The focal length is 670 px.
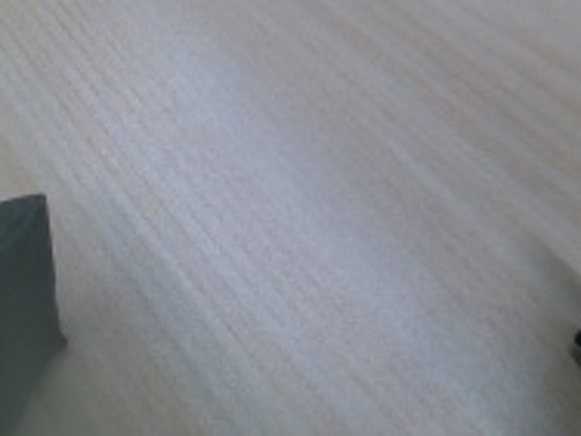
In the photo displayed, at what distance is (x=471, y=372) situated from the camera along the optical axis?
10.1cm

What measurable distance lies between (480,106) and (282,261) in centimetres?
4.7

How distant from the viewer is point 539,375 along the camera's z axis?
101 millimetres

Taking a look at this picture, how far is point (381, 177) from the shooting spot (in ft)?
0.379

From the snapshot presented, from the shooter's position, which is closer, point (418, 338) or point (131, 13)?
point (418, 338)

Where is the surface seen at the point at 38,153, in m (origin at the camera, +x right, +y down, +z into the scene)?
(-0.044, -0.011, 0.116)

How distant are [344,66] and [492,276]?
47 mm

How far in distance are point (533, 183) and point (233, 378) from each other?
0.197ft

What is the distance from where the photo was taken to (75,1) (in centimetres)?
13.2

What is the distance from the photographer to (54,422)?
0.315ft

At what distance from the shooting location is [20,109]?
0.120m

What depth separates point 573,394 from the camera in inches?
3.94

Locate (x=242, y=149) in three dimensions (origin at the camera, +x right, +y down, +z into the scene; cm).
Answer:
(-0.8, -1.2, 11.7)

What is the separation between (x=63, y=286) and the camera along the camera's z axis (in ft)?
0.345

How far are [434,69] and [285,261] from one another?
4.8cm

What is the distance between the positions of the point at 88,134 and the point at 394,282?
59mm

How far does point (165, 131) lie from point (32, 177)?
0.079 ft

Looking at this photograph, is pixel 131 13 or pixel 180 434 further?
pixel 131 13

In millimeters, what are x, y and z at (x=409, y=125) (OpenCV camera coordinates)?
(21, -17, 121)

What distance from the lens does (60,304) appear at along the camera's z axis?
104 millimetres
